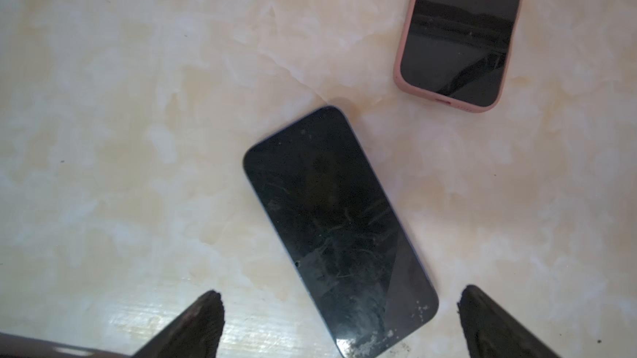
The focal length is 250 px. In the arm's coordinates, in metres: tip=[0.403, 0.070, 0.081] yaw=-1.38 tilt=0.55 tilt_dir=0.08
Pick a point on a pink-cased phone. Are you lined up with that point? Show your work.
Pink-cased phone: at (414, 91)
Spot straight below the gripper: (330, 256)
Gap right in the picture ≈ 0.056 m
Gap up in the picture ≈ 0.099 m
Picture right, in the arm's axes = (cos(yaw), sin(yaw)) = (cos(-1.38), sin(-1.38)) = (0.190, -0.982)
Picture up, in the arm's axes = (-sin(yaw), cos(yaw)) = (0.982, 0.190)
Move = gap right × picture right + gap up × picture up = 0.056 × (0.190, -0.982) + 0.099 × (0.982, 0.190) = (0.108, -0.036) m
Goal = tip + move = (0.403, 0.070) + (0.108, -0.036) = (0.511, 0.034) m
Distance to move = √(0.108² + (-0.036)²) = 0.114 m
Lined up (within 0.02 m)? 0.114 ≥ 0.02, so no
